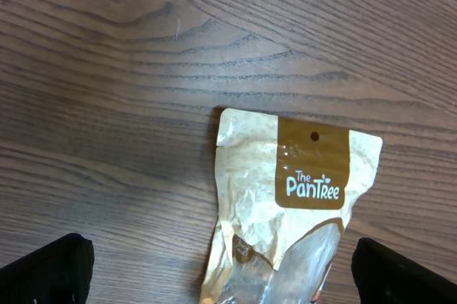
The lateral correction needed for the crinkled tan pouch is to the right.
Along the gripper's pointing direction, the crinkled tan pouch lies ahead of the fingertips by 0.106 metres.
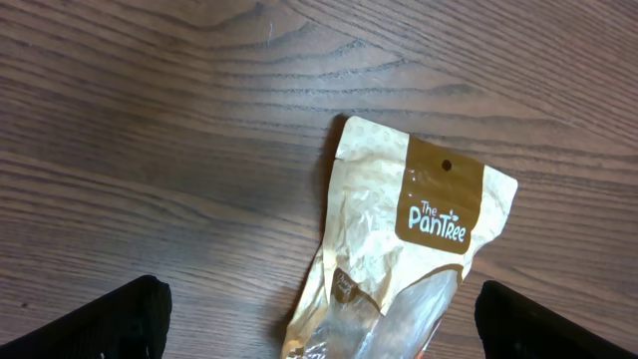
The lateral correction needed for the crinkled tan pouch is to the right.
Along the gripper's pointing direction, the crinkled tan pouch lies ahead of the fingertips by 0.106 metres.
